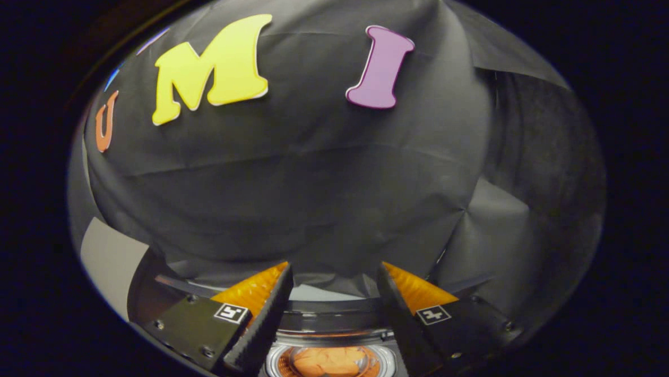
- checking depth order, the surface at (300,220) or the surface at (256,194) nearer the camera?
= surface at (256,194)
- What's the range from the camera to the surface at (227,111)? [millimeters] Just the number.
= 347
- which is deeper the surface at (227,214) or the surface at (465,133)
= surface at (227,214)
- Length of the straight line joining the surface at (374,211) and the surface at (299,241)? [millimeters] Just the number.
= 293
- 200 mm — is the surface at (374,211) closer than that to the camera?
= No
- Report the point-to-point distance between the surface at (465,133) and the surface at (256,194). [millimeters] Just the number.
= 610
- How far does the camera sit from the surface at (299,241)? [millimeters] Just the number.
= 629
